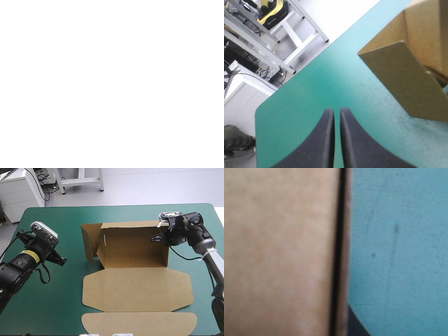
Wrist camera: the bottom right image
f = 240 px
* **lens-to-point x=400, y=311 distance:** 27.0 centimeters
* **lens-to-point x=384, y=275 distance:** 27.1 centimeters
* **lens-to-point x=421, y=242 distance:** 27.3 centimeters
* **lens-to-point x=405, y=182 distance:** 27.4 centimeters
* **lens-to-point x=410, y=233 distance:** 27.3 centimeters
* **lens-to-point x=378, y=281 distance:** 27.0 centimeters
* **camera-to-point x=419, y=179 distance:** 27.5 centimeters
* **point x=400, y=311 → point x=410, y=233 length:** 8.6 centimeters
